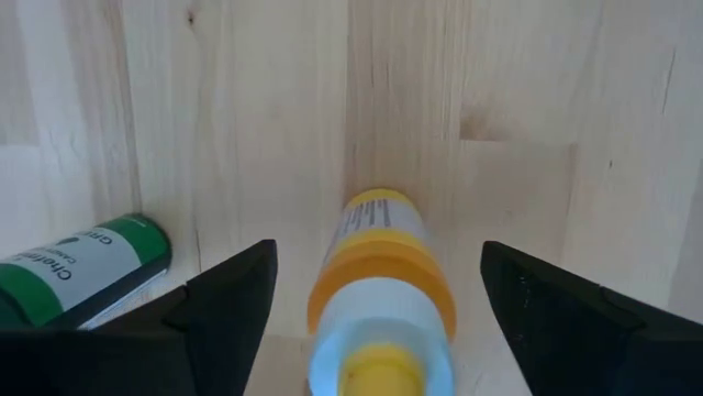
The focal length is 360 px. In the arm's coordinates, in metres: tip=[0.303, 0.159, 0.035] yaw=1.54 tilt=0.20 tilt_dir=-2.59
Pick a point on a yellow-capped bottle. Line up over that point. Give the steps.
Yellow-capped bottle: at (378, 279)
Going straight down, the gripper lands at: (384, 256)
Offset right in the picture ~ 0.000 m
Offset up in the picture ~ 0.009 m (measured parallel to the ground, though from here the point appears below the landing spot)
Picture right, in the arm's axes = (cos(yaw), sin(yaw)) = (cos(1.54), sin(1.54)) = (0.031, 1.000)
Picture up, in the arm's axes = (-sin(yaw), cos(yaw)) = (-1.000, 0.031)
Move = offset right * picture right + offset up * picture up = 0.000 * (0.031, 1.000) + 0.009 * (-1.000, 0.031) = (-0.009, 0.000) m
Target = tip + move = (0.303, 0.159) + (-0.009, 0.000) = (0.294, 0.159) m
Distance to move = sqrt((-0.009)**2 + 0.000**2) = 0.009 m
Lined up to begin with (within 0.02 m)? 0.009 < 0.02, so yes
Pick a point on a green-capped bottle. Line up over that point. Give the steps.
Green-capped bottle: at (81, 270)
Going straight down, the gripper lands at: (384, 256)
Offset right in the picture ~ -0.104 m
Offset up in the picture ~ -0.009 m
Picture right, in the arm's axes = (cos(yaw), sin(yaw)) = (cos(1.54), sin(1.54)) = (0.031, 1.000)
Picture up, in the arm's axes = (-sin(yaw), cos(yaw)) = (-1.000, 0.031)
Move = offset right * picture right + offset up * picture up = -0.104 * (0.031, 1.000) + (-0.009) * (-1.000, 0.031) = (0.006, -0.104) m
Target = tip + move = (0.303, 0.159) + (0.006, -0.104) = (0.309, 0.055) m
Distance to move = sqrt(0.006**2 + (-0.104)**2) = 0.104 m
Lined up to begin with (within 0.02 m)? 0.104 >= 0.02, so no
